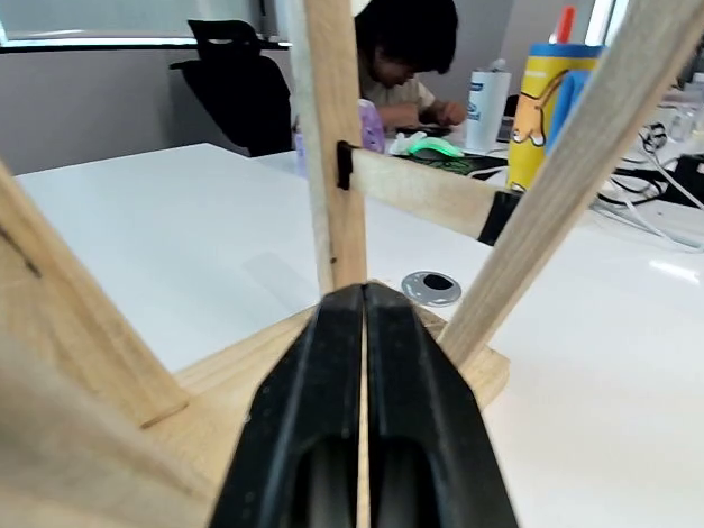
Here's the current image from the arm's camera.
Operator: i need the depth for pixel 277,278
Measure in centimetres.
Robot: 35.4 cm
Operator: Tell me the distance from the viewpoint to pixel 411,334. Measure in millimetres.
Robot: 69 mm
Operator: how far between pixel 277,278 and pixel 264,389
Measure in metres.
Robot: 0.298 m
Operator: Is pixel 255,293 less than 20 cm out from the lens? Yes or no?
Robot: no
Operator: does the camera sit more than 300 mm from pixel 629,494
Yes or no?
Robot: no
